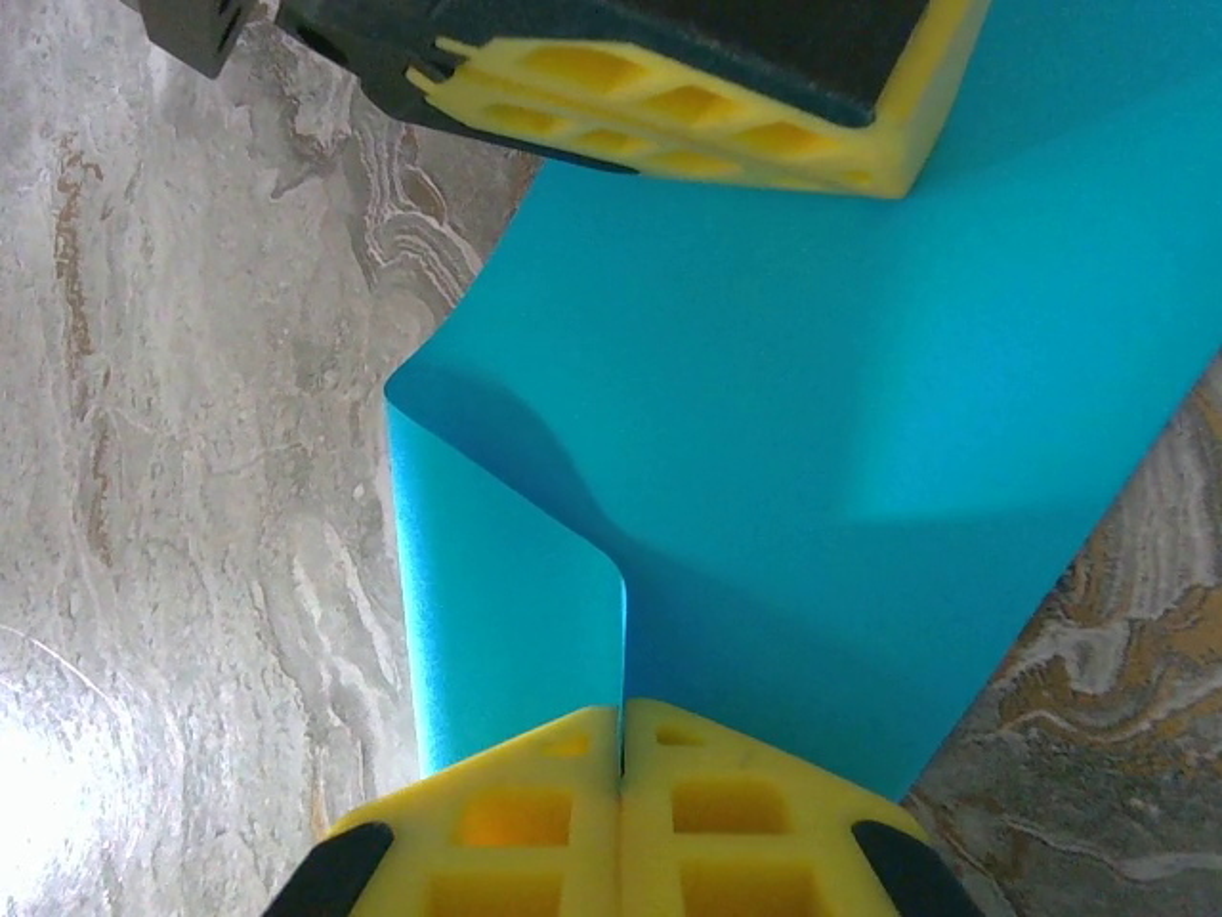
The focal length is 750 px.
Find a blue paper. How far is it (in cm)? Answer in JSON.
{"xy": [837, 425], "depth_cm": 9.7}
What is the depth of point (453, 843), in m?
0.065
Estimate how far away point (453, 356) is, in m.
0.126
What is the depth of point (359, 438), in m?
0.137
